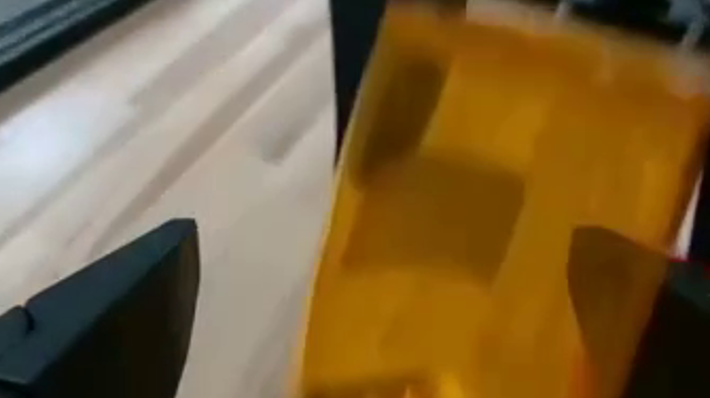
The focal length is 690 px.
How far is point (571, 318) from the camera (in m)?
0.08
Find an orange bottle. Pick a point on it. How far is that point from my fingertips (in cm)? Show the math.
Where the fingertips would meet: pixel (398, 261), depth ≈ 11.0 cm
Orange bottle: pixel (526, 138), depth ≈ 7.8 cm
Ahead = object depth - fingertip depth = 7.8 - 11.0 = -3.2 cm
Right of the fingertips ≈ 1.2 cm
Down from the fingertips ≈ -1.9 cm
Straight-line distance = sqrt(ahead^2 + right^2 + down^2) = sqrt((-3.2)^2 + 1.2^2 + (-1.9)^2) = 3.9 cm
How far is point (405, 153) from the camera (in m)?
0.08
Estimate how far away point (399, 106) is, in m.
0.08
